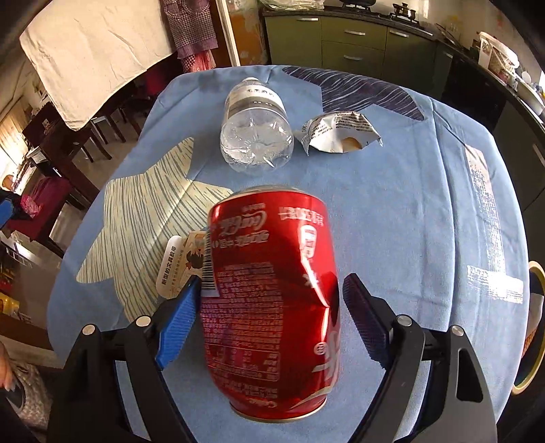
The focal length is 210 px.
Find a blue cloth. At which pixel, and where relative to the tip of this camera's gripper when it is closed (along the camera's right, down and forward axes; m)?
(409,211), offset (0.122, -0.048, 0.028)

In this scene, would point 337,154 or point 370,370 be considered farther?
point 337,154

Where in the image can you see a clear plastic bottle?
(255, 130)

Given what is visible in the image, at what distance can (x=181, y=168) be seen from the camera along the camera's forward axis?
0.715 ft

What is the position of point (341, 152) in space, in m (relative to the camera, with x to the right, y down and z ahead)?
(0.071, -0.073, 0.196)

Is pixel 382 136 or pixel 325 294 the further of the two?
pixel 382 136

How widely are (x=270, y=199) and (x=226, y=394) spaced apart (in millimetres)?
94

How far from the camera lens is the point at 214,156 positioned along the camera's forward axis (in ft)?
0.717

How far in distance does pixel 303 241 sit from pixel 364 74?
68.50 inches

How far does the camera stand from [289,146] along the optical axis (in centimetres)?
16.6

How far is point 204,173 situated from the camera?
20.8cm

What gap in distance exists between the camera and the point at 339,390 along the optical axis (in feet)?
0.337

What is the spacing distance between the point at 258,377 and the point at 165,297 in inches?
4.13

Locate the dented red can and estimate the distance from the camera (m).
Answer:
(273,300), 0.080 m

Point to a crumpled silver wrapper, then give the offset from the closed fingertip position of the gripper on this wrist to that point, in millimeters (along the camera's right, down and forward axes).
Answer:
(341, 133), offset (68, -125, 54)

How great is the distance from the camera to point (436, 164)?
6.98 inches

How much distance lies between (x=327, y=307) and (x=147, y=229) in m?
0.182

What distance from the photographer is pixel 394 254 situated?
0.143 m

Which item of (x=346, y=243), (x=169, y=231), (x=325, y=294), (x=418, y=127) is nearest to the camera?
(x=325, y=294)

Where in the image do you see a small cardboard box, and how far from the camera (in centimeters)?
(181,262), 15.0 centimeters

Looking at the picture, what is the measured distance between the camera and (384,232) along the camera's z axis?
15.2 cm

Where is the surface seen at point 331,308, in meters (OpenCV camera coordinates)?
(0.025, 0.034, 0.079)
